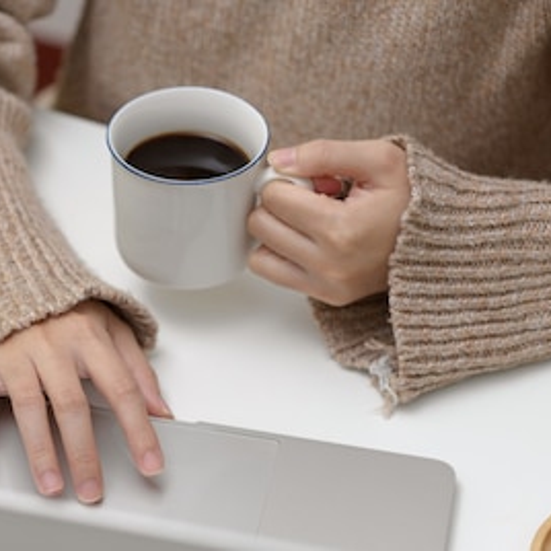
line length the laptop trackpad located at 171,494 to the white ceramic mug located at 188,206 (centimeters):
14.5
